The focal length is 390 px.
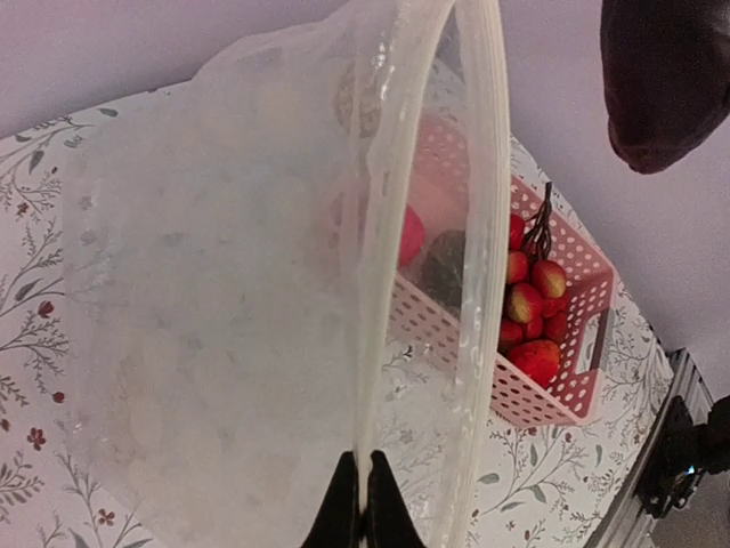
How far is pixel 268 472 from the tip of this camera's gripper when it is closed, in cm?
19.8

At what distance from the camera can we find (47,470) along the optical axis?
7.69 inches

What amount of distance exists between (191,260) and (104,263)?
8.0cm

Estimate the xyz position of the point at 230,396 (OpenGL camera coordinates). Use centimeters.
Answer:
(-9.8, -9.6, -27.0)

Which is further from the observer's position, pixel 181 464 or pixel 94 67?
pixel 94 67

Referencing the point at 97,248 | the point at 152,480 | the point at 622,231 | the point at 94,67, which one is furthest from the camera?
the point at 622,231

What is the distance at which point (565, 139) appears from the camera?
562 millimetres

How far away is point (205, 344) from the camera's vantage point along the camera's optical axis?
0.283 meters

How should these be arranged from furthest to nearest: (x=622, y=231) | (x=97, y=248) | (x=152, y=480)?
(x=622, y=231) → (x=97, y=248) → (x=152, y=480)

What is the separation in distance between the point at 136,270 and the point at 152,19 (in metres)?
0.278

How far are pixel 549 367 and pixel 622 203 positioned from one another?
0.368 metres

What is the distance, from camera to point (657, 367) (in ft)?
1.529

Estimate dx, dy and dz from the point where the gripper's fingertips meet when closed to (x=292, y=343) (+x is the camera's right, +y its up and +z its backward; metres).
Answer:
(-0.053, -0.004, -0.195)

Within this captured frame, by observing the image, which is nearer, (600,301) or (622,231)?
(600,301)

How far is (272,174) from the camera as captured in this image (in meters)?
0.343

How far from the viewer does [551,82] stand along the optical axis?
1.769 ft

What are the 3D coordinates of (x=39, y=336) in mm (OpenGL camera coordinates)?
(-259, -54, -236)

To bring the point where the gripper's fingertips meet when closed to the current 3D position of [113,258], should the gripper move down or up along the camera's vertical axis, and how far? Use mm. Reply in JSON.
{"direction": "up", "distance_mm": 61}

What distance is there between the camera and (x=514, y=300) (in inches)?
13.20

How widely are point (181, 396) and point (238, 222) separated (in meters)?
0.154

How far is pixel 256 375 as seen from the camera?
0.278 meters

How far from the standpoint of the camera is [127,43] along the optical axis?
329 mm

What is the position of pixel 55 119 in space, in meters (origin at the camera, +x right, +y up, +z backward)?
(-0.346, 0.169, -0.323)

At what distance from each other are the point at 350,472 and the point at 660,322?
699mm

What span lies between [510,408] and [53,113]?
57.7 centimetres

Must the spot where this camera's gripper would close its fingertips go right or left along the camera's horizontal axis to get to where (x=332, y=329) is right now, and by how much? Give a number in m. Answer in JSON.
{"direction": "left", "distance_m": 0.022}

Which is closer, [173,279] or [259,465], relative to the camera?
[259,465]
